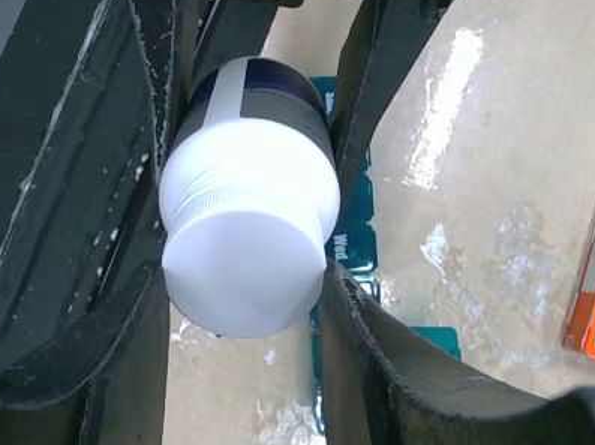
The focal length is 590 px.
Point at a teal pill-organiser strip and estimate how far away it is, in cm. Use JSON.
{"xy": [351, 246], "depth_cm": 32.9}
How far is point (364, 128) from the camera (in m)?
0.177
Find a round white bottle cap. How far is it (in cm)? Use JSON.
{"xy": [245, 261], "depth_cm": 13.4}
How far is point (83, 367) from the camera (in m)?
0.081
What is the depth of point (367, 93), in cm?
17.1
